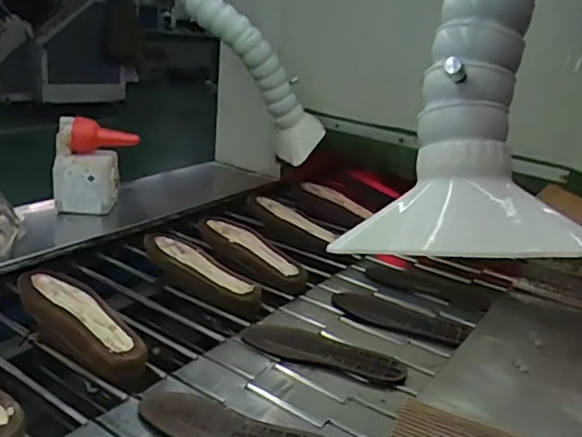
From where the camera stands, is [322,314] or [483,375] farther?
[322,314]

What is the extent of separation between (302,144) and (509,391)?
2.435 ft

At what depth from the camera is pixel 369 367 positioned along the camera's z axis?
87.5 cm

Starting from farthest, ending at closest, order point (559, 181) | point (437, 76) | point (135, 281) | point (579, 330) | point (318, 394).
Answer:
1. point (559, 181)
2. point (135, 281)
3. point (579, 330)
4. point (318, 394)
5. point (437, 76)

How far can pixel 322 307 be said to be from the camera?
3.432 ft

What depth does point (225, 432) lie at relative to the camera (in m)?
0.71

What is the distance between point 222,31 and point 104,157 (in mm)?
371

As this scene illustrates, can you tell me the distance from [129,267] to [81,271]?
0.09 metres

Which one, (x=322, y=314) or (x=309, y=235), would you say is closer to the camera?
(x=322, y=314)

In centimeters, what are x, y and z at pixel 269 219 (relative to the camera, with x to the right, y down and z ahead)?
(-4.8, 0.3, 132.2)

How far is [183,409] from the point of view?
0.74 metres

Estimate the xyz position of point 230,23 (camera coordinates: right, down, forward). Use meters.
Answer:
(-0.125, -0.404, 1.209)

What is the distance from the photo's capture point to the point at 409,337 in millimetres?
970

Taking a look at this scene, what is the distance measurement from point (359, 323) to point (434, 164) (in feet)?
1.95

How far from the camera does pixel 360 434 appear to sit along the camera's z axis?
74.6 cm

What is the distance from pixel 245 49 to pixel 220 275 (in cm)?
51.7

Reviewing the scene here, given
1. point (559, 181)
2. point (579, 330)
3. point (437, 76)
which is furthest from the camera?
point (559, 181)

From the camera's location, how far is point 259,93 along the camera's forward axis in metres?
1.32

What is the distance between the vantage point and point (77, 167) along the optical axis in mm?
1217

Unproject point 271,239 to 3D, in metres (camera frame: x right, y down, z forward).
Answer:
(-0.045, 0.047, 1.322)

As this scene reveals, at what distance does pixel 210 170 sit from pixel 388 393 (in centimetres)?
113.4

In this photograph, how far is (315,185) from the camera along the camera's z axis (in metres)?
1.47

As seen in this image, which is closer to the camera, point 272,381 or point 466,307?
point 272,381
